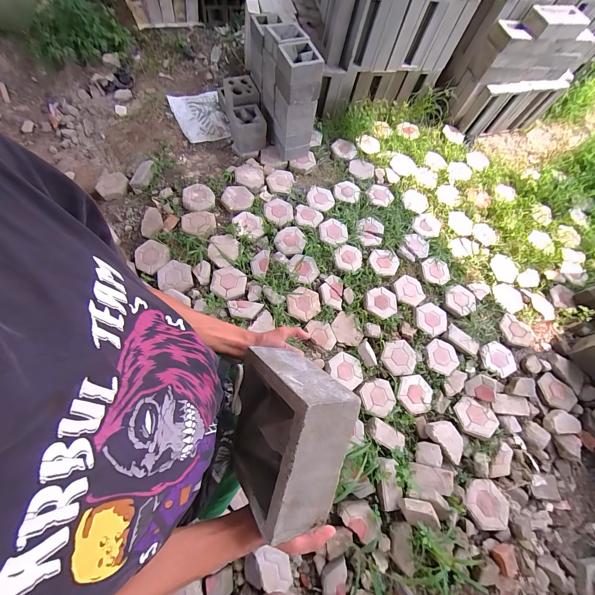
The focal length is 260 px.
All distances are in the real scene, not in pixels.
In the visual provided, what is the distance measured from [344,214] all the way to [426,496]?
1643 mm

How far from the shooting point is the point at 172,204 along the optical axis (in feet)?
5.413

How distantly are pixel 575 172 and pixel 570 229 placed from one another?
424 millimetres

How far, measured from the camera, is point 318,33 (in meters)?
1.982

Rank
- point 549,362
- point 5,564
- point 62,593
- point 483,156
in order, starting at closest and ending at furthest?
point 5,564 < point 62,593 < point 549,362 < point 483,156

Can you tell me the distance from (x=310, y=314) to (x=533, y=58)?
2378 mm

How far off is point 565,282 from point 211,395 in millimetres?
2372

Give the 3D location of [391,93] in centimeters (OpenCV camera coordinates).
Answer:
(74.2, -160.8, 208.8)

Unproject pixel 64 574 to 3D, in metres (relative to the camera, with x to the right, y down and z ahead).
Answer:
(-0.150, 0.178, 0.170)

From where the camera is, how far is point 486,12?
5.877ft

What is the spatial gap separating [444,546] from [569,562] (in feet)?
2.151

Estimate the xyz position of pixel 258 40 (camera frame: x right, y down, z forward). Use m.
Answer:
(-0.203, -1.355, 1.394)

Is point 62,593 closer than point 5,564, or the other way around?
point 5,564

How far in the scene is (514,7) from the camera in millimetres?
1767

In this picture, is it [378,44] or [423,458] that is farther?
[378,44]

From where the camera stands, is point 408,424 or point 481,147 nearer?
point 408,424

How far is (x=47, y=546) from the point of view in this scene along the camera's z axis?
16.1 centimetres

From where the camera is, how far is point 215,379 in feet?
1.168

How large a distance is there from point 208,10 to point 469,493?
3406 millimetres

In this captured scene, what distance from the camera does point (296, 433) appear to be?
1.088ft

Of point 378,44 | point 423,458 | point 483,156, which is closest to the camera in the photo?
point 423,458

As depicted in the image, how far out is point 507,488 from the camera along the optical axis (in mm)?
1292

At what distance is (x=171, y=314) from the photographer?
0.313m
